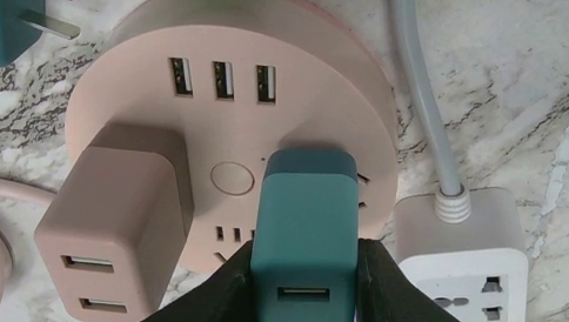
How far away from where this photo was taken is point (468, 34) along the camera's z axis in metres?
0.156

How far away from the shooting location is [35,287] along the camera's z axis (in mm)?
278

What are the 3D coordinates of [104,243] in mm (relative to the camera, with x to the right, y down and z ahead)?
(-43, 20, 125)

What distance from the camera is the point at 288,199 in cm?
13.0

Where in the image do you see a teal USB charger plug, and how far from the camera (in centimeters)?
(306, 240), 12.1 centimeters

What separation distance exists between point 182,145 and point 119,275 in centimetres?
4.4

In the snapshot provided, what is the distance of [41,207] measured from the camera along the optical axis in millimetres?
236

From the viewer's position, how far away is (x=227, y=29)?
13.4 centimetres

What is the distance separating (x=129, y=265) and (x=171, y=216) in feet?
0.076

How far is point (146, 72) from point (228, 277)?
0.215 feet

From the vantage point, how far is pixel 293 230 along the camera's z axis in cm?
12.3

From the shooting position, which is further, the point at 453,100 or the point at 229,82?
the point at 453,100

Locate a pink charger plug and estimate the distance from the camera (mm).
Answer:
(114, 222), 128 mm

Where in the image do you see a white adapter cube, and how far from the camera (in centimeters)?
(457, 257), 17.7 centimeters

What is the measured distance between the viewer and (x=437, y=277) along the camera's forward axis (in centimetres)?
18.5

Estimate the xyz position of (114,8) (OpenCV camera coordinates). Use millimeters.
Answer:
(-53, -48, 169)

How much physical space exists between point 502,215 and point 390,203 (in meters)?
0.051

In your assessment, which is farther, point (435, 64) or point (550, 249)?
point (550, 249)

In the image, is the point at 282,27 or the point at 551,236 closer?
the point at 282,27

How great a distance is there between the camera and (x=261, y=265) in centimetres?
11.9

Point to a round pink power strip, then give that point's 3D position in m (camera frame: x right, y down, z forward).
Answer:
(221, 99), at (-0.017, -0.017, 0.147)
